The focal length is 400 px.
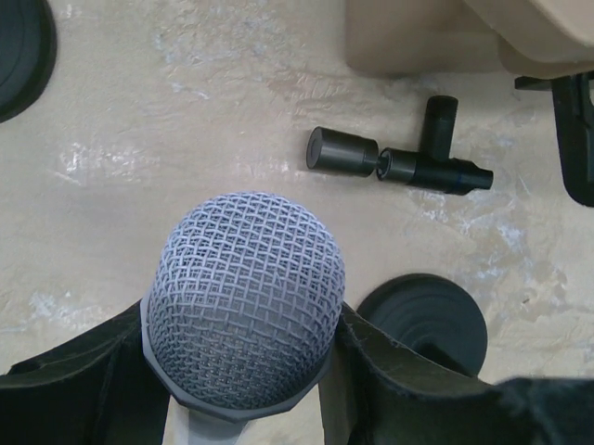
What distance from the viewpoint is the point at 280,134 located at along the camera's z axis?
0.27 metres

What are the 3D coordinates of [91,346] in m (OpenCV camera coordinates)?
(-0.045, 0.027, 0.083)

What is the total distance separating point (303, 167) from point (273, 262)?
0.640 feet

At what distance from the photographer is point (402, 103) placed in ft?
0.94

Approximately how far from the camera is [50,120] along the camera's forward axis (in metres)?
0.24

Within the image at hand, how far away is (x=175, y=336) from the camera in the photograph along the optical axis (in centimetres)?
8.9

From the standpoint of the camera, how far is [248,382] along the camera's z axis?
8.7cm

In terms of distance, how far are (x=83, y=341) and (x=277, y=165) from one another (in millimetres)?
201

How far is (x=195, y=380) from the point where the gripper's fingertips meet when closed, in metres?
0.06

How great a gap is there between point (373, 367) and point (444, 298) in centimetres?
24.2

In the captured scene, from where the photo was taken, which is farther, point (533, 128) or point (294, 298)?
point (533, 128)

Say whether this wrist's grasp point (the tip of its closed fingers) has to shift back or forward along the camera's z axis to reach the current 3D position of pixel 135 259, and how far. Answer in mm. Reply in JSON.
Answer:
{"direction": "forward", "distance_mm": 114}

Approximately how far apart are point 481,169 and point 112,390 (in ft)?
0.88

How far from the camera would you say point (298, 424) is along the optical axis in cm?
30.2

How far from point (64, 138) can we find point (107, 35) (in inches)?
2.74

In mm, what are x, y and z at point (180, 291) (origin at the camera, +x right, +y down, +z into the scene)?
(-26, 16, 88)

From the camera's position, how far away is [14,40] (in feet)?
0.71

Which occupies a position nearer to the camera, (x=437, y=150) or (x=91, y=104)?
(x=91, y=104)

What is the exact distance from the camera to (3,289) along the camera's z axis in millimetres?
245

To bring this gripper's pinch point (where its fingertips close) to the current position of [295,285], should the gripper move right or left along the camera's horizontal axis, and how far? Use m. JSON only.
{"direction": "right", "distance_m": 0.018}

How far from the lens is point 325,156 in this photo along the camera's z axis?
249 millimetres

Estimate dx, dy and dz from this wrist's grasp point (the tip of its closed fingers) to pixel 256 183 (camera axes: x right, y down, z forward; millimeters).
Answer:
(-10, -52, 124)

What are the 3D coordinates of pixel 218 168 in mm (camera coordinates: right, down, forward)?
(-53, -36, 265)

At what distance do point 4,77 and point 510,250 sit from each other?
0.37 metres

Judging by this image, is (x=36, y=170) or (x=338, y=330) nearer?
(x=338, y=330)

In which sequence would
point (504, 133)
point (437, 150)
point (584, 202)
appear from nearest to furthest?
point (584, 202) → point (437, 150) → point (504, 133)

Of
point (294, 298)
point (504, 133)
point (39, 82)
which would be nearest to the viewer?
point (294, 298)
